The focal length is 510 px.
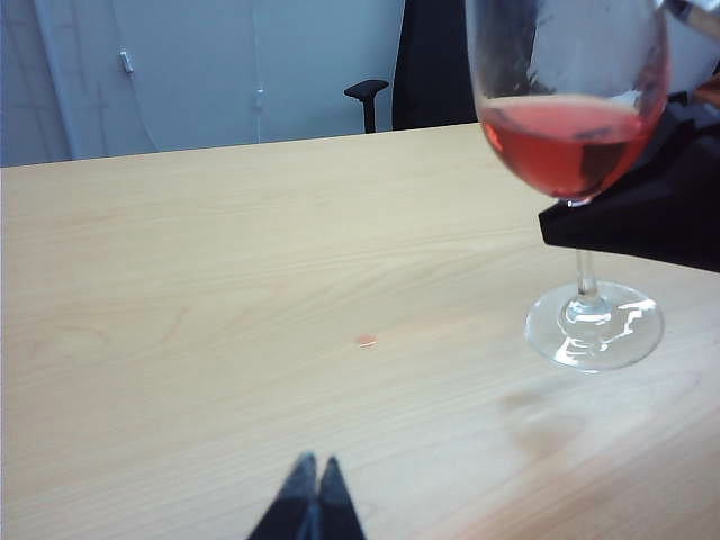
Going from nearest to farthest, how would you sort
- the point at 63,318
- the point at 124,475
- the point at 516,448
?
the point at 124,475, the point at 516,448, the point at 63,318

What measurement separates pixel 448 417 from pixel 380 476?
58 millimetres

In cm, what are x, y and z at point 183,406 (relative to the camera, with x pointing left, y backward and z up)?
(10.9, -30.2, -8.0)

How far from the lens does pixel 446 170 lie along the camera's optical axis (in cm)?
66.9

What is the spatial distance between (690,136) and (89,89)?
6.240 ft

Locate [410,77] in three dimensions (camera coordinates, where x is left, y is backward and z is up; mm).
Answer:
(-155, -1965, 746)

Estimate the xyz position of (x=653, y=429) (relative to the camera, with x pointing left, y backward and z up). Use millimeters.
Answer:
(-166, -301, -93)

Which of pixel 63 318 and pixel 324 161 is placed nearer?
pixel 63 318

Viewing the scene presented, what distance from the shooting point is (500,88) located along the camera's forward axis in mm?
216

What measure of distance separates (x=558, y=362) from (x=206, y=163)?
0.500 meters

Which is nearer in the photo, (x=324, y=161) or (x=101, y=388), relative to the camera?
(x=101, y=388)

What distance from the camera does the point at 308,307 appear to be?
39.3 centimetres

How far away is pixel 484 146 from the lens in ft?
2.508

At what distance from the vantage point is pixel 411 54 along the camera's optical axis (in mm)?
1942

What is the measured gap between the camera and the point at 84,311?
37.7 cm

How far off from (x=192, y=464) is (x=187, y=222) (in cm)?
29.9

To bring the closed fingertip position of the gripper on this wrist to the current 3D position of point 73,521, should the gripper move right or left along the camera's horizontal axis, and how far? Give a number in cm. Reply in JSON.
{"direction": "left", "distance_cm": 12.9}

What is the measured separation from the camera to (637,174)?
0.247 m

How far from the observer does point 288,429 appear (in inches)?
11.41

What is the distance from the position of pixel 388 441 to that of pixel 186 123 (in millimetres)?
1843

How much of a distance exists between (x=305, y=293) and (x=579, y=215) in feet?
0.732

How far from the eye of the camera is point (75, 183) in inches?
22.96

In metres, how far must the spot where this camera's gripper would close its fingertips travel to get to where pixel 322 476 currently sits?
0.183

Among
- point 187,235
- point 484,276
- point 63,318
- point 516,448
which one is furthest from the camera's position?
point 187,235

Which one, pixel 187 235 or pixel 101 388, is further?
pixel 187 235

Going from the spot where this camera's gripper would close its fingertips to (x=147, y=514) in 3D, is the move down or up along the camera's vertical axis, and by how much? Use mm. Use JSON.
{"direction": "down", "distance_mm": 77}

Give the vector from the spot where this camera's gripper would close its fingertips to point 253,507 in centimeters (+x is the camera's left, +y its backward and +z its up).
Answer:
(4.7, -15.3, -7.6)
